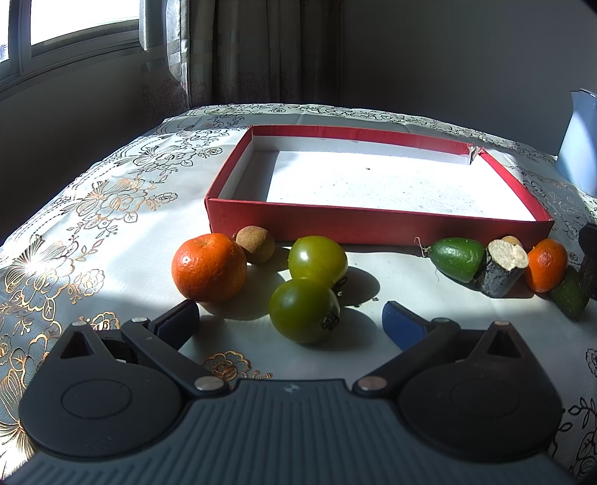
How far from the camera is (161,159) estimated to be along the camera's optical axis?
1.098ft

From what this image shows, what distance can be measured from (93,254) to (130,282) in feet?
0.19

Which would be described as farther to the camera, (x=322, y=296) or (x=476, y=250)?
(x=476, y=250)

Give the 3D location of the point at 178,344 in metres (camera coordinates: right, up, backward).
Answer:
(-0.051, -0.049, -0.112)

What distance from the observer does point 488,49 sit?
76.4 centimetres

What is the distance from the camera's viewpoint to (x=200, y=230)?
21.2 centimetres

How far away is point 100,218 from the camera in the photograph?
0.23 m

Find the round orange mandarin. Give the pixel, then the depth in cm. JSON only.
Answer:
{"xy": [209, 272], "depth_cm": 13.9}

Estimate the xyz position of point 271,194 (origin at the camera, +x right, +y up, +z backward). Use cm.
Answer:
(-1.8, 4.0, -25.4)

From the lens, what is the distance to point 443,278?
0.568ft

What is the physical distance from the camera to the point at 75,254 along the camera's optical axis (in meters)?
0.18

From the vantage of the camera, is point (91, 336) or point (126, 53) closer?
point (91, 336)

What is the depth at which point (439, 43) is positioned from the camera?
868 mm

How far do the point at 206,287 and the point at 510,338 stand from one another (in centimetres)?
13.9

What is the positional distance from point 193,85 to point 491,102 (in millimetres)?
1199

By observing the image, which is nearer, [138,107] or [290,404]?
[290,404]

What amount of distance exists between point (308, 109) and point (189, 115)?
24.9cm

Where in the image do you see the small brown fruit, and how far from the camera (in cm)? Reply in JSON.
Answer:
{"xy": [256, 244], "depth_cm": 17.2}

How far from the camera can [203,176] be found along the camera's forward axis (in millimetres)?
290
